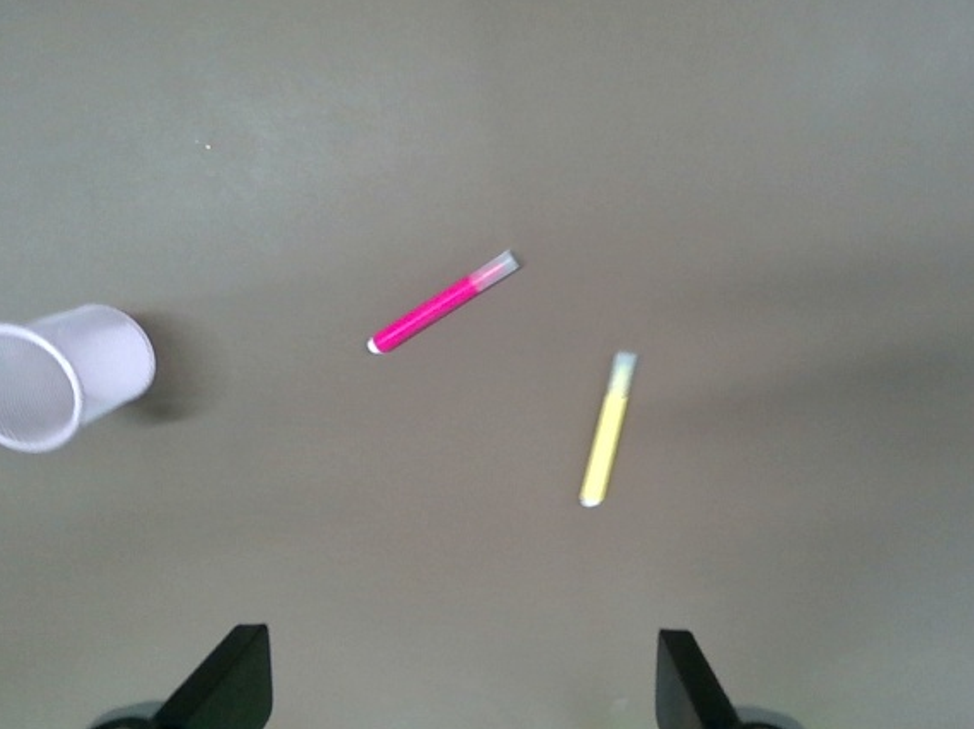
Q1. In the picture, does the yellow pen located at x=606, y=433 sit to the left or to the right of the jaws of the gripper?
A1. right

Q2. so is the magenta pen located at x=432, y=310 more than 150 millimeters from the fingertips in a straight line or what?
A2. Yes

Q3. quick one: in the image, would the magenta pen located at x=432, y=310 go down or up to get to the yellow pen located at x=606, y=433?
A3. down

